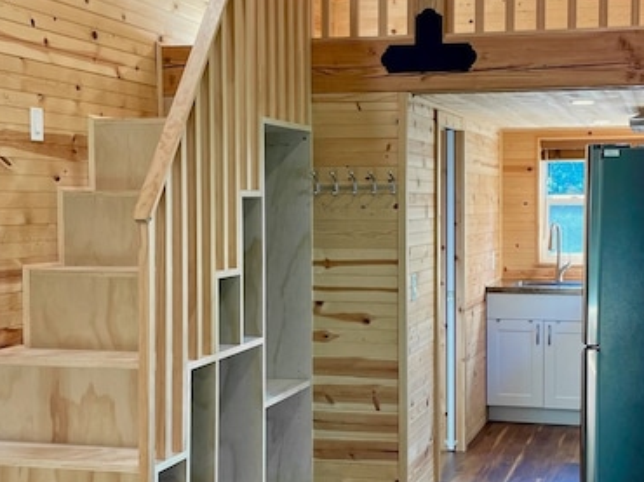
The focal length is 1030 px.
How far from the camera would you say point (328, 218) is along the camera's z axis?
5083 mm

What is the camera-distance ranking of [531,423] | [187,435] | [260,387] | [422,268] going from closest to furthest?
[187,435] → [260,387] → [422,268] → [531,423]

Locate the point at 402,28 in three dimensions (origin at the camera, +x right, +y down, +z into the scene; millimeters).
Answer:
(570, -1490, 7256)

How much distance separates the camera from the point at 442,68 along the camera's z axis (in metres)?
4.87

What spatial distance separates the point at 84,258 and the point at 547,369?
3765mm

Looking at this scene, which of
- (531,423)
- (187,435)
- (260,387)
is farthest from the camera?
(531,423)

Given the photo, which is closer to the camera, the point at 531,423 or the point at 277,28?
the point at 277,28

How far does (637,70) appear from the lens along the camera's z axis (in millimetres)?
4639

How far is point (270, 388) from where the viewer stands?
4.86m

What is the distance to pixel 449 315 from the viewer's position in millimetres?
6286

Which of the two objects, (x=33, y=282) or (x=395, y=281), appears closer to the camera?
(x=33, y=282)

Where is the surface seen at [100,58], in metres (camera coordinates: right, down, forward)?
(-0.98, -0.81, 4.67)

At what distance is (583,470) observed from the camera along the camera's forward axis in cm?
473

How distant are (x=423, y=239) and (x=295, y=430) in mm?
1185

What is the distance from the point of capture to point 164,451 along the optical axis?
11.7ft

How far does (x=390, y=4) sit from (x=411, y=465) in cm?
353

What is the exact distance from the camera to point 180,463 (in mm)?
3704

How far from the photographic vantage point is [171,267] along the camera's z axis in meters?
3.62

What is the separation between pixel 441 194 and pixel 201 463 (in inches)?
94.9

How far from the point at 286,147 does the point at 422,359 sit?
4.27ft

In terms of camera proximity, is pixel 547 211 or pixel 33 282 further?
pixel 547 211

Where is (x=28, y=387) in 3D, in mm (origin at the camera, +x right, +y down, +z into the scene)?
(-1075, 538, 3831)

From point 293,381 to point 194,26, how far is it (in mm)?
2011
